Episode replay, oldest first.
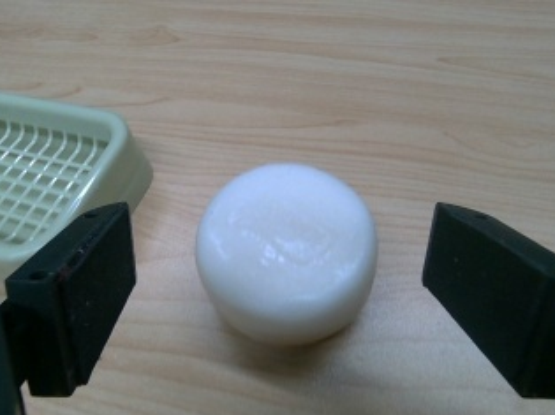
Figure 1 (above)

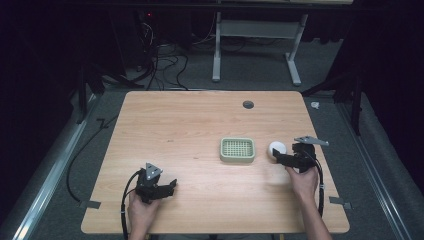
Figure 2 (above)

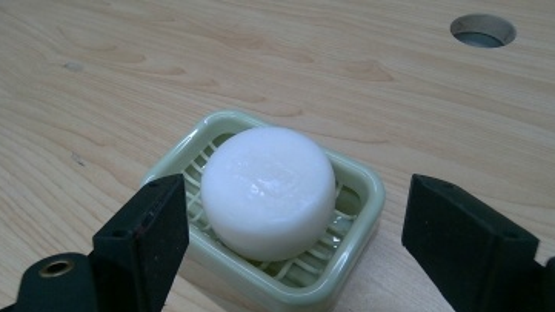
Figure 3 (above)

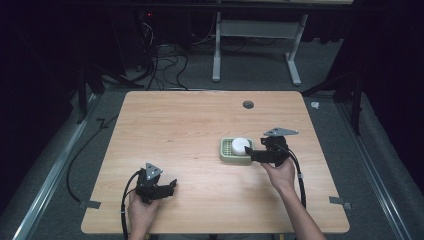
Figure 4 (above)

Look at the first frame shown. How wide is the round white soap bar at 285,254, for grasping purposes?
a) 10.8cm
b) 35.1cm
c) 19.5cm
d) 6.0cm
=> d
